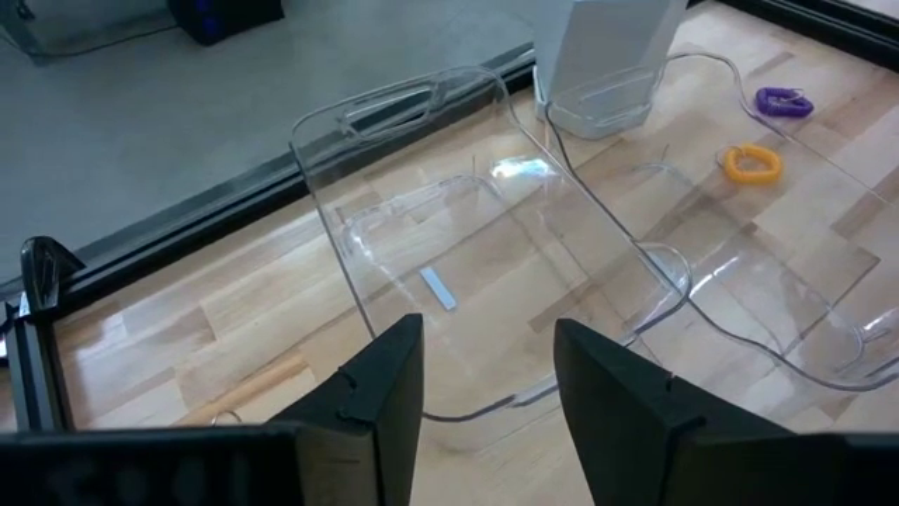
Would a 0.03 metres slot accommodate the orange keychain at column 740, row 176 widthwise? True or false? false
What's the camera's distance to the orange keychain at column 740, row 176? about 42.0 centimetres
